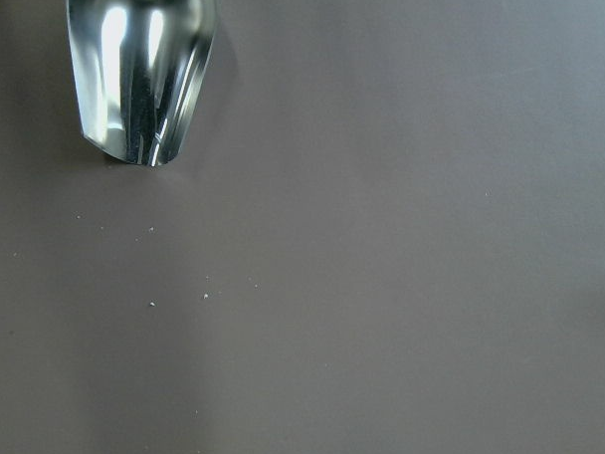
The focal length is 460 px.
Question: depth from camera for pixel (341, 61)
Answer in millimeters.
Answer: 333 millimeters

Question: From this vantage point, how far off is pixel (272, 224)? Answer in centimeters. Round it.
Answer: 34 centimeters

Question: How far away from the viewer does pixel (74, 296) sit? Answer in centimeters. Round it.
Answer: 34 centimeters

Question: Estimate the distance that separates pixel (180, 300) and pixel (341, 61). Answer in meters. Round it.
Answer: 0.21 meters

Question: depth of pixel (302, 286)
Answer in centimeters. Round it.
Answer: 34 centimeters

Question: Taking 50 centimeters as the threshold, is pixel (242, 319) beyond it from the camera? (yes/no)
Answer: no

